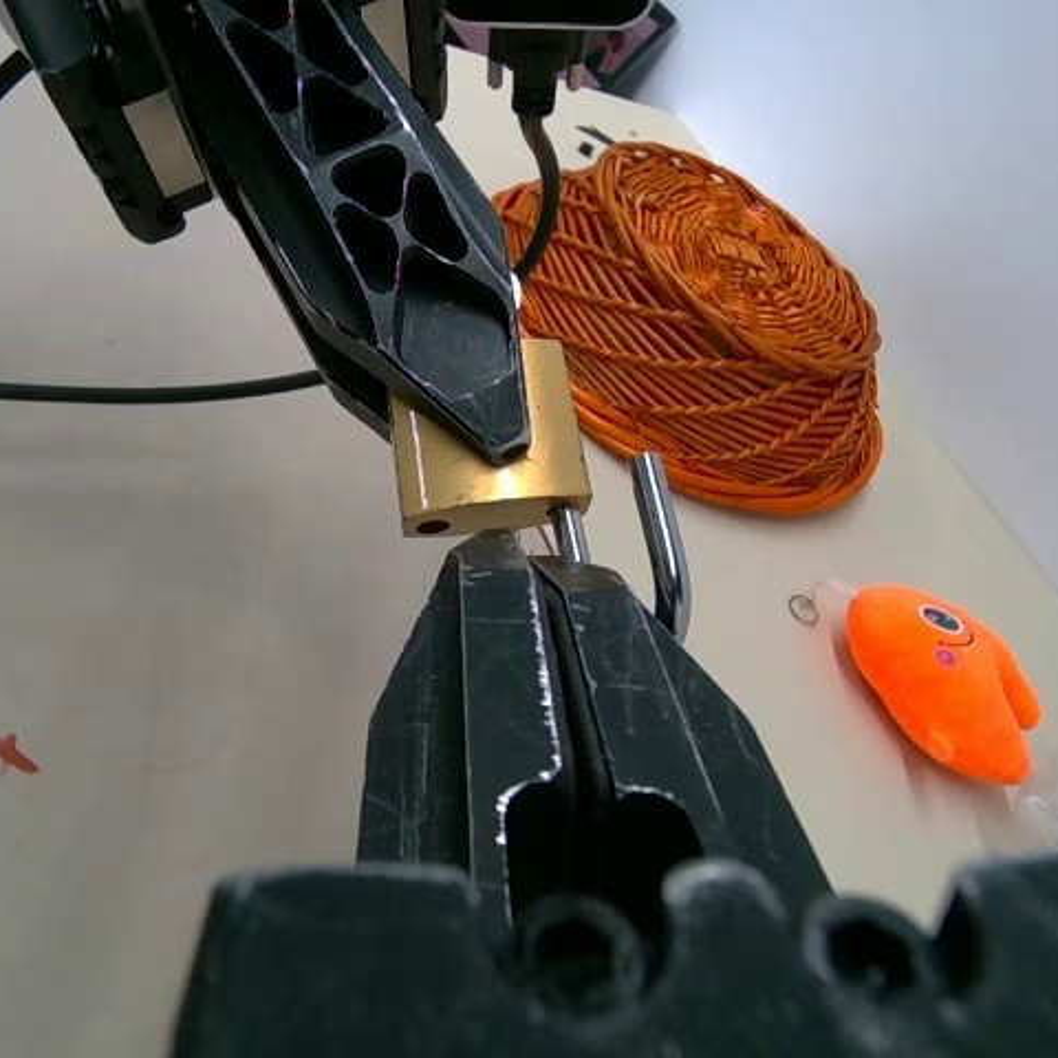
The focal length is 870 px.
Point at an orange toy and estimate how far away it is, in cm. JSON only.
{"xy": [942, 671], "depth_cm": 38.5}
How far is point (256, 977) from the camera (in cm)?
4.5
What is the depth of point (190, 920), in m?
0.228
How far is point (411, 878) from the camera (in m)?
0.050
